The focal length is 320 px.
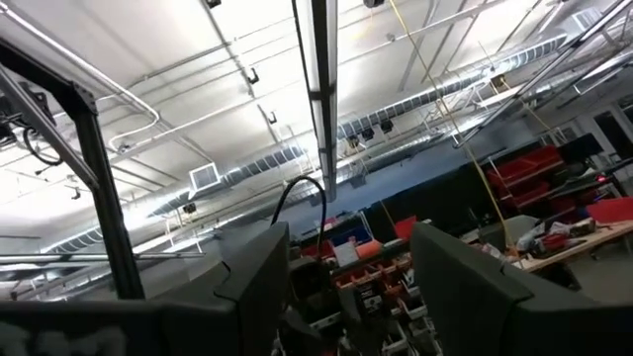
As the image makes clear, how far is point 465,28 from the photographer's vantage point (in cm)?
352.6

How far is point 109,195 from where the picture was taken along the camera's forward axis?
65.5 centimetres

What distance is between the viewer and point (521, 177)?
426.6 cm

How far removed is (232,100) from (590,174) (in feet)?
14.09

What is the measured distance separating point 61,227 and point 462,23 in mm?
5510

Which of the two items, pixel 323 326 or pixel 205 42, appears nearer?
pixel 323 326

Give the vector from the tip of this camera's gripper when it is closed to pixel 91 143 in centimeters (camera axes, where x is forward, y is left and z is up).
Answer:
(56.0, 48.9, 9.4)

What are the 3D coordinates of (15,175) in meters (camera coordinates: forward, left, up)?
(2.946, 2.821, 0.039)

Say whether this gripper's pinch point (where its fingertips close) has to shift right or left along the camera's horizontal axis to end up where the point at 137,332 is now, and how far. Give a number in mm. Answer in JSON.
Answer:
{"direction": "left", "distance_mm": 31}

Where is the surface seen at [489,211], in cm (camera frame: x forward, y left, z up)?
(442.6, -238.9, -43.9)

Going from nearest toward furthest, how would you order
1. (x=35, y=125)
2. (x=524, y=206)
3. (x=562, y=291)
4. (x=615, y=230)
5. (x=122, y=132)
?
(x=562, y=291)
(x=35, y=125)
(x=615, y=230)
(x=122, y=132)
(x=524, y=206)

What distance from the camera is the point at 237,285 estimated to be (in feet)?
0.21

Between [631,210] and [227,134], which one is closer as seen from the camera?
[631,210]

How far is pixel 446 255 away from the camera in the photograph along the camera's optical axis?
0.08 meters

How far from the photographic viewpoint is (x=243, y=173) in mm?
4162

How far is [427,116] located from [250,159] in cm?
280.0

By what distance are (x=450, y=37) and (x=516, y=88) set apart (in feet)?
5.75

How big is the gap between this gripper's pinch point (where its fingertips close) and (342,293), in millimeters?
346

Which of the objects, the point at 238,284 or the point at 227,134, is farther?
the point at 227,134

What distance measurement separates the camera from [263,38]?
2.60 metres

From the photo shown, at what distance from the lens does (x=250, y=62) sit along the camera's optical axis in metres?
2.81

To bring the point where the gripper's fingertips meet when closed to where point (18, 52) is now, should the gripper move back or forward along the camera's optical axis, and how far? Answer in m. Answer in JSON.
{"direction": "forward", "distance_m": 0.444}

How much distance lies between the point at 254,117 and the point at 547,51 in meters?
3.85

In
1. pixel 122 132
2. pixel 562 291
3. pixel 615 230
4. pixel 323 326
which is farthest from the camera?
pixel 122 132

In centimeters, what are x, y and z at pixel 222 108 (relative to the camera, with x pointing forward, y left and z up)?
(322.3, 96.7, 72.2)

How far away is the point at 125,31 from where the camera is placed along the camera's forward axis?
2098 millimetres

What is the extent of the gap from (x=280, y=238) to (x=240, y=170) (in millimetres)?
4140
